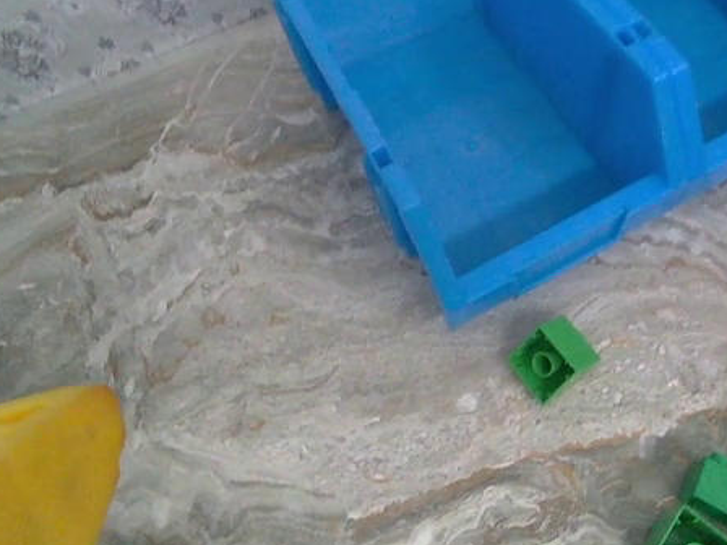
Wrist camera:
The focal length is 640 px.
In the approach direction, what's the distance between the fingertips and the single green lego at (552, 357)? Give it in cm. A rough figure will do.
20
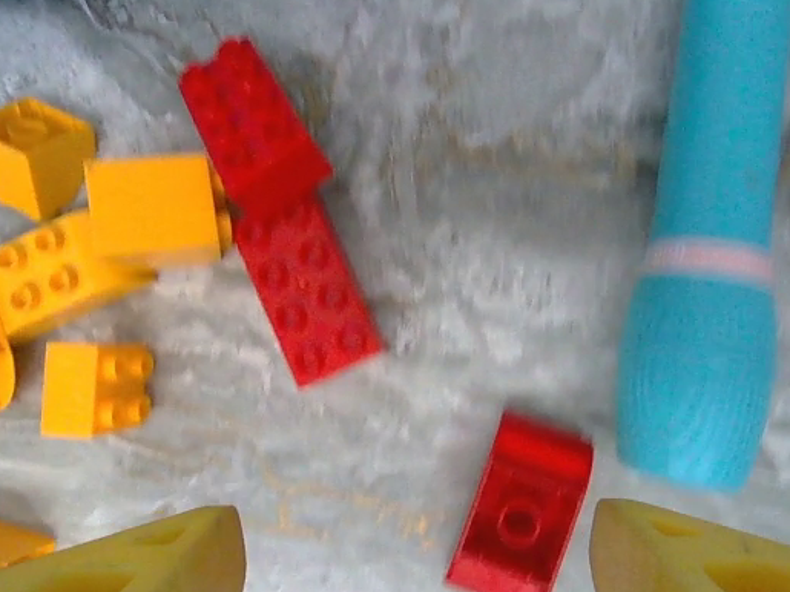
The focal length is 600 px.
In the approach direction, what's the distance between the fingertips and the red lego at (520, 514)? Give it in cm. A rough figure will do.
7
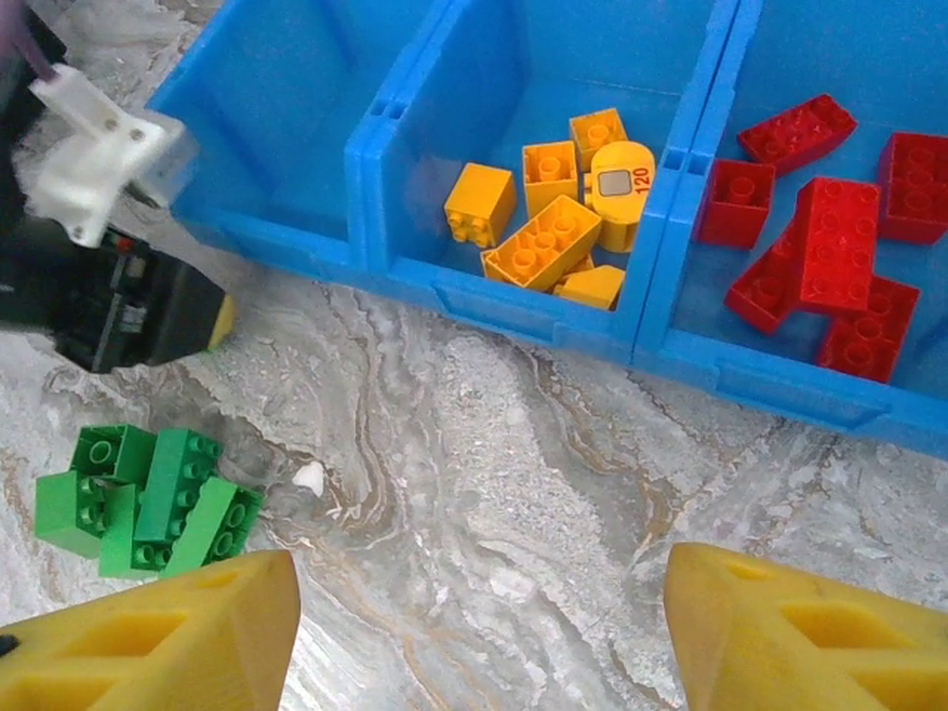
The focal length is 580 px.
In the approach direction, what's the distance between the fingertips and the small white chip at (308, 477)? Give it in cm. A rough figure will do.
21
